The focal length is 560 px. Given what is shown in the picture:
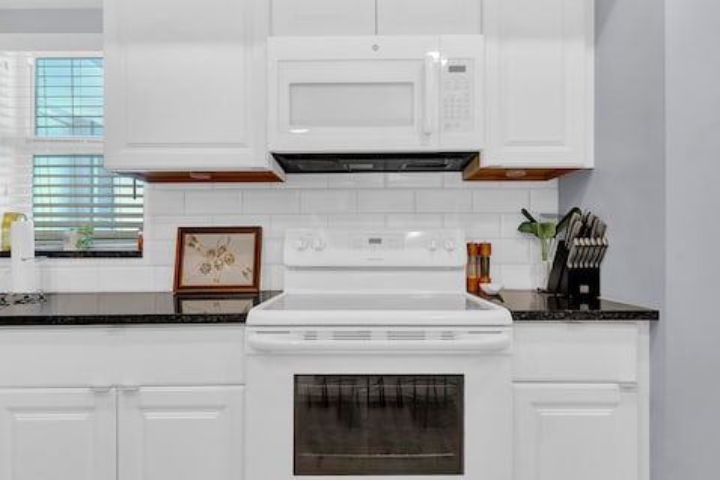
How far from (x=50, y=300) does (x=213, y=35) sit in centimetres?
117

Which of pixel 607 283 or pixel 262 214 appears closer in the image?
pixel 607 283

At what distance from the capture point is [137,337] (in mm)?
1719

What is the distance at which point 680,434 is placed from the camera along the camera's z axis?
1.56 m

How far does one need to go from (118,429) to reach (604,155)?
5.99ft

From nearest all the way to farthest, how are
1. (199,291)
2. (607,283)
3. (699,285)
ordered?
1. (699,285)
2. (607,283)
3. (199,291)

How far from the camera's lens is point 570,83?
2.00 metres

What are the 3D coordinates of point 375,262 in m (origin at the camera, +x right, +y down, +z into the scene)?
(0.06, 0.09, 2.20)

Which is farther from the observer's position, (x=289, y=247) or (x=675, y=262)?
(x=289, y=247)

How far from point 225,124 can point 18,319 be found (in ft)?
2.98

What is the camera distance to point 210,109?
202cm

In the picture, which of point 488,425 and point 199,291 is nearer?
point 488,425

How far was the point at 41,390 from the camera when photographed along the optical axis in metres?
1.71

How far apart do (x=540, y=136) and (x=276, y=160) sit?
976mm

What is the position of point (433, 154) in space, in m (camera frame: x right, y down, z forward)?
(0.28, -0.32, 2.10)

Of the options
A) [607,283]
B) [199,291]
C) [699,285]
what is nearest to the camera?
[699,285]

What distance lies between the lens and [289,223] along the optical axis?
235 centimetres

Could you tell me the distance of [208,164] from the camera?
6.63 ft

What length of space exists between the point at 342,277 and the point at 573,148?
3.24 feet

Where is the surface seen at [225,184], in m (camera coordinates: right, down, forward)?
(-0.56, -0.23, 2.36)

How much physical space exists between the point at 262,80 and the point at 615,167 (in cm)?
126

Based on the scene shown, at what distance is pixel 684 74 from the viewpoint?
5.09 ft

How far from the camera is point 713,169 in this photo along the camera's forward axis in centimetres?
155
